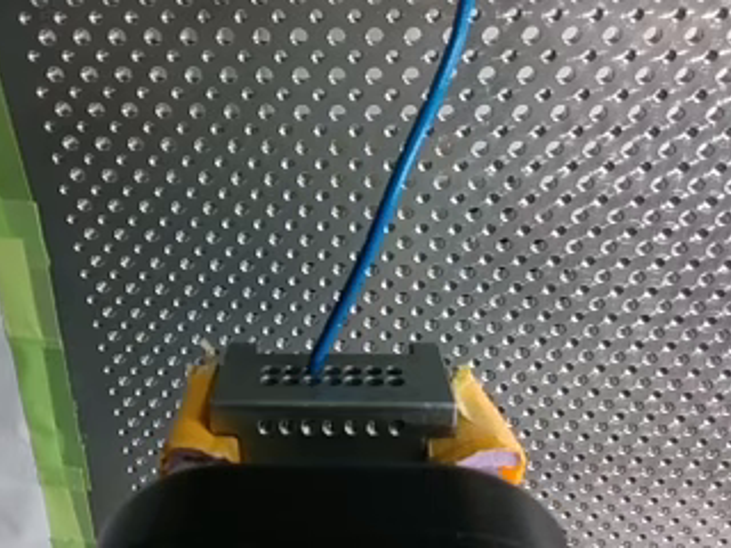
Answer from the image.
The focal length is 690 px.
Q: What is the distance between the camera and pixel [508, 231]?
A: roughly 420 mm
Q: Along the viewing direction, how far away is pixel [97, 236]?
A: roughly 436 mm
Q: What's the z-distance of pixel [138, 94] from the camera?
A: roughly 388 mm
